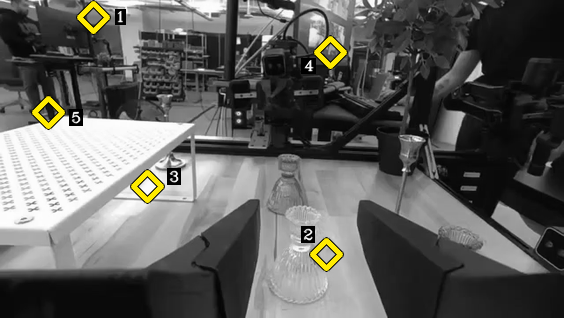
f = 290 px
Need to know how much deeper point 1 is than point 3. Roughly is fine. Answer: 3.0m, approximately.
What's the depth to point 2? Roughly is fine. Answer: Around 0.4m.
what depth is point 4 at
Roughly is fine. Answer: Depth: 1.3m.
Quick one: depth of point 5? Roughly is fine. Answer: Point 5 sits about 3.5m away.
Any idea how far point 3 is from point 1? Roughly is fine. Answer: Around 4.1m.
